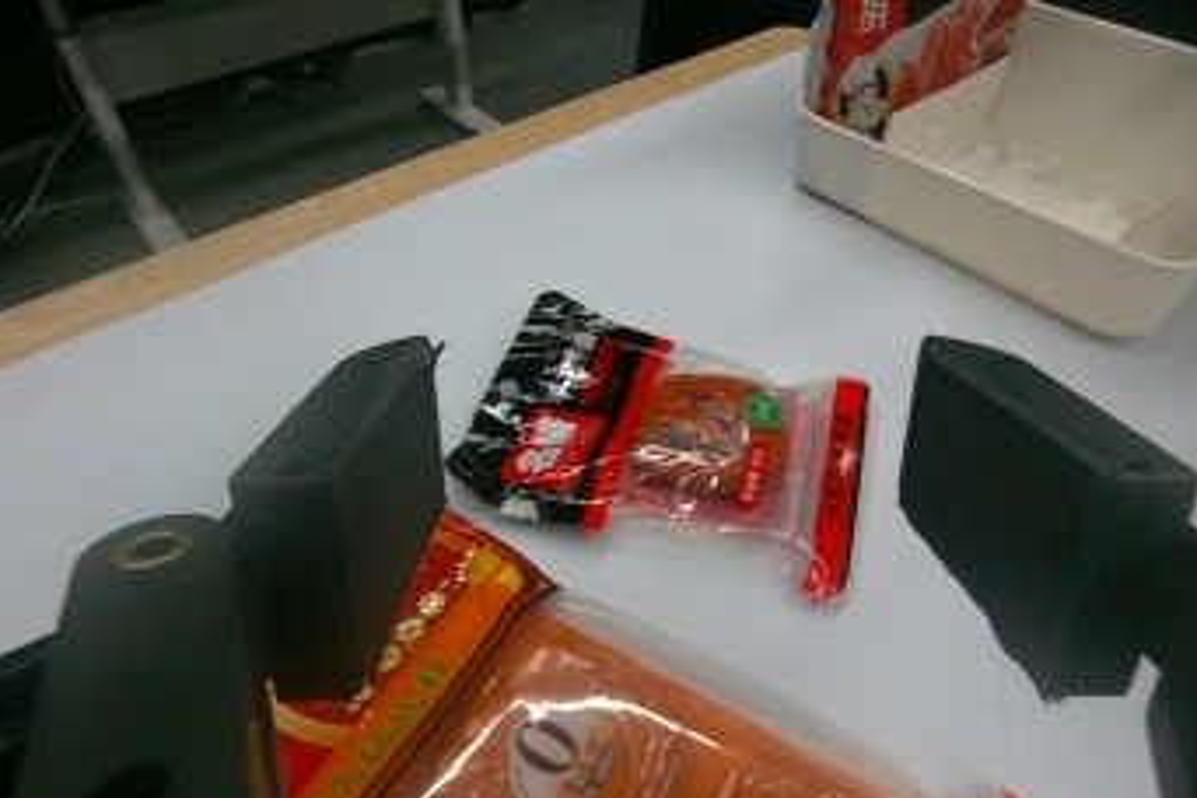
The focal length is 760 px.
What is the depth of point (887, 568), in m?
0.282
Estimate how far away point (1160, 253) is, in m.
0.374
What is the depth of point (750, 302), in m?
0.389
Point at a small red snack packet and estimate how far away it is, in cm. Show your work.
Position in the image: (624, 425)
Endpoints: (488, 392), (857, 493)
Apparent size = sqrt((857 - 488)^2 + (493 - 392)^2) = 383 px
Actual size ≈ 15.5 cm
Depth = focal length * actual size / apparent size = 760 * 15.5 / 383 = 30.8 cm
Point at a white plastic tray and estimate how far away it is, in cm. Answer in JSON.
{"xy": [1083, 169], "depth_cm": 45.3}
